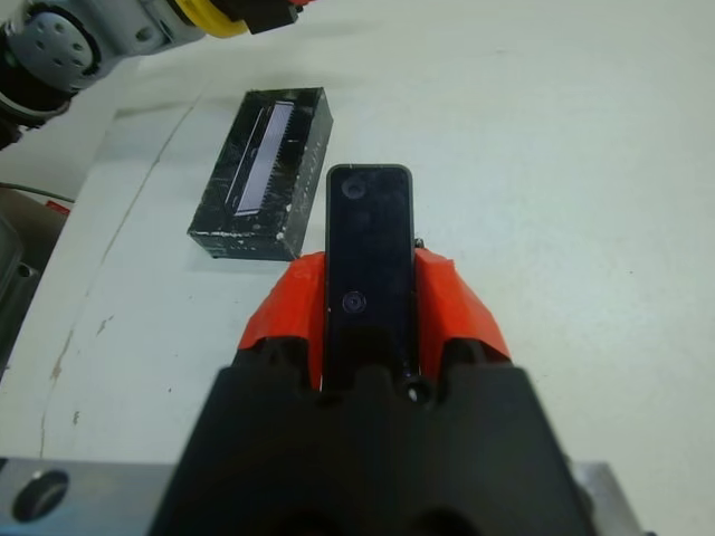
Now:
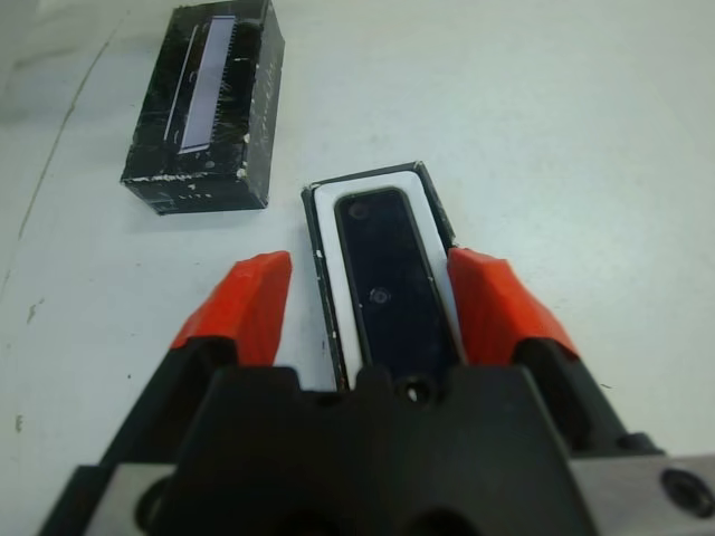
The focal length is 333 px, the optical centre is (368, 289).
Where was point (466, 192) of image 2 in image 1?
[468, 266]
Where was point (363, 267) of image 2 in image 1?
moved
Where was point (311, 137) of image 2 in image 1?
hidden
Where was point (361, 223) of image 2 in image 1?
moved
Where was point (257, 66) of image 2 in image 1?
[305, 148]
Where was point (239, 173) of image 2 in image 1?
[278, 236]
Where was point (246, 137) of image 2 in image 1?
[288, 207]
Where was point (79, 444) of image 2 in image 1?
[123, 441]
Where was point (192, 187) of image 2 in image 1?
[241, 242]
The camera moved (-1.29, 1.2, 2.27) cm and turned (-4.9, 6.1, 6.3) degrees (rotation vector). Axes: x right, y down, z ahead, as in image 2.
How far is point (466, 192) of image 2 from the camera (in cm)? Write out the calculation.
Match in image 1: (468, 266)
Lens distortion: small
Without the rotation = (468, 266) rotated by (4.9, -6.1, -6.3) degrees = (427, 229)
Shift in x = 427 − 466 = -39 px
Pixels from centre = 427 − 368 = 59 px
Depth = (focal length × move right − pixels from centre × move ahead) / shift = (333 × (-1.29) − 59 × 2.27) / (-39) = (-429.57 − 133.93) / (-39) = -563.5 / (-39) = 14.4 cm
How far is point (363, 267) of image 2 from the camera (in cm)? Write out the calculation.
Match in image 1: it moved, so can't triangulate
Depth ≈ 11.6 cm
